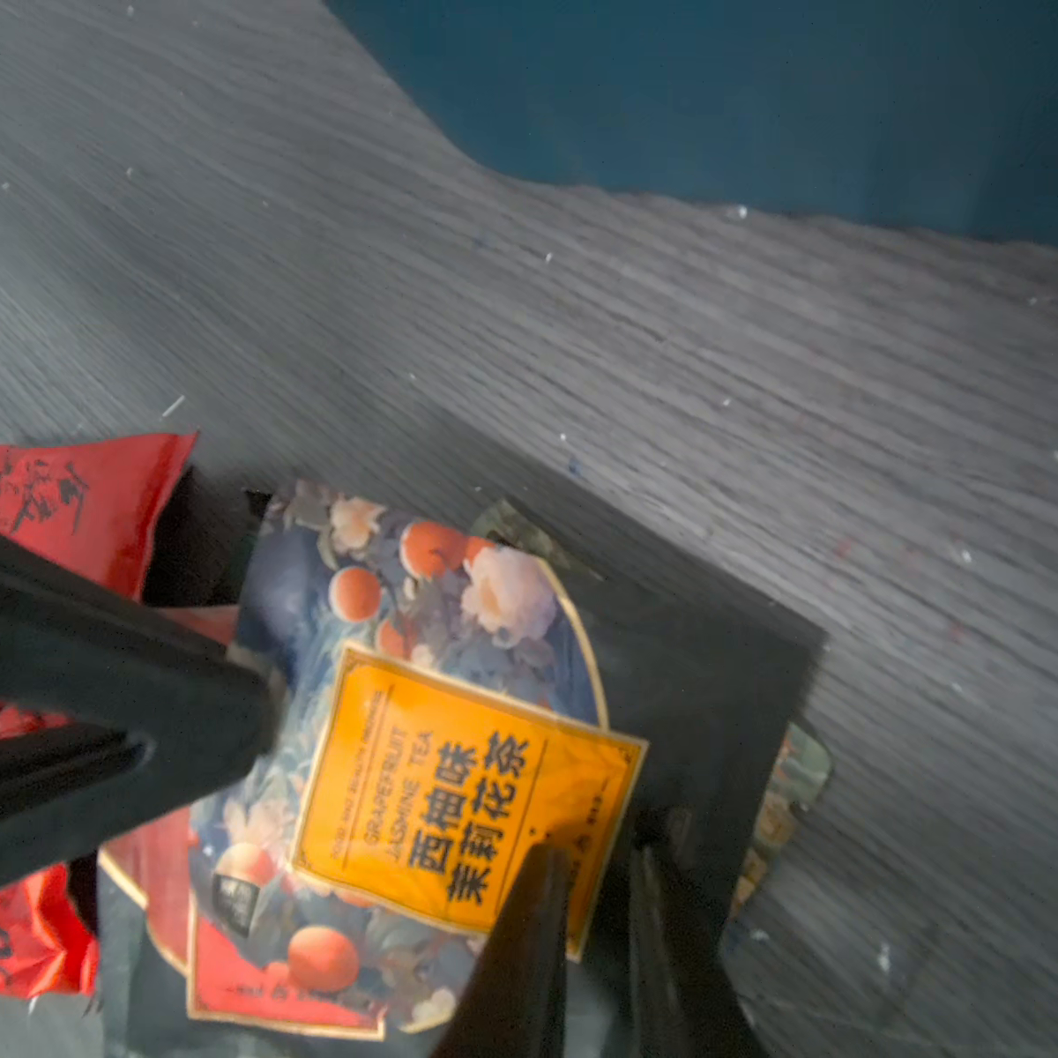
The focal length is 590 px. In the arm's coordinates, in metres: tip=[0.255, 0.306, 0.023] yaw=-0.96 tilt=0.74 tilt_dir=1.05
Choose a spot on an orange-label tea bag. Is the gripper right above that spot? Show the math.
Orange-label tea bag: at (453, 778)
Where the gripper would land: (619, 870)
Gap right in the image ≈ -0.019 m
Gap up in the image ≈ 0.015 m
Image right, in the arm's axes = (cos(yaw), sin(yaw)) = (cos(-0.96), sin(-0.96)) = (0.574, -0.819)
Image up, in the arm's axes = (-sin(yaw), cos(yaw)) = (0.819, 0.574)
Move = gap right · image right + gap up · image up = -0.019 · (0.574, -0.819) + 0.015 · (0.819, 0.574) = (0.001, 0.024) m
Goal = tip + move = (0.255, 0.306) + (0.001, 0.024) = (0.256, 0.330) m
Distance to move = √(0.001² + 0.024²) = 0.024 m
Lined up (within 0.02 m)? 0.024 ≥ 0.02, so no
